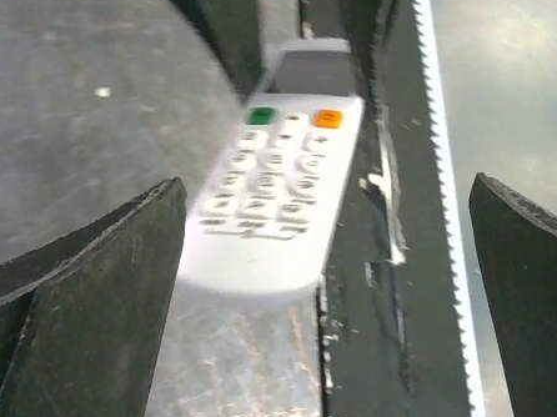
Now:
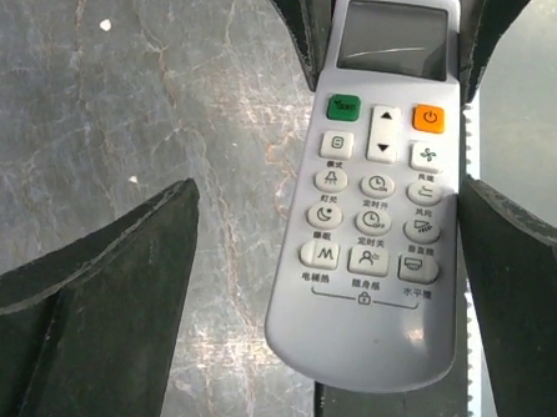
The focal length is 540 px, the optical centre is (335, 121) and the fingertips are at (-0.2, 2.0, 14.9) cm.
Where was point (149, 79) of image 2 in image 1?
[144, 136]
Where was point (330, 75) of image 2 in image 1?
[257, 98]
